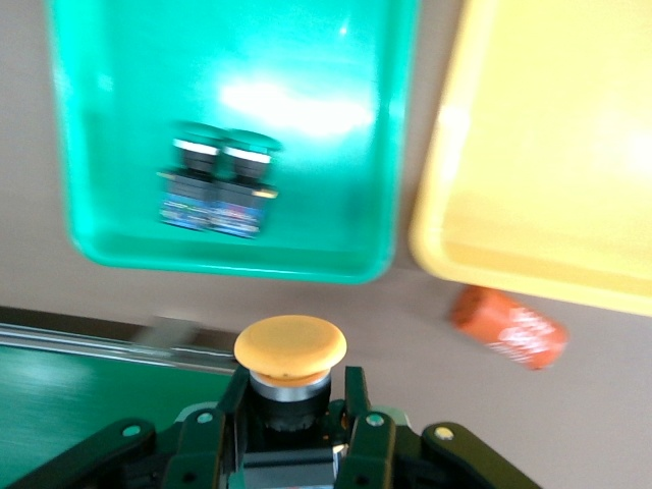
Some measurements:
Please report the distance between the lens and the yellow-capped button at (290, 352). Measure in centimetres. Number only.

13.7

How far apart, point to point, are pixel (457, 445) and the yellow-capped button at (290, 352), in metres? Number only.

0.060

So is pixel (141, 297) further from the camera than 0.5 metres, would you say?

no

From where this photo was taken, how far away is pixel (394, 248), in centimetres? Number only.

33.7

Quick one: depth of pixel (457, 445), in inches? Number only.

4.0

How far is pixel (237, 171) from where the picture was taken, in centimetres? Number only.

29.6

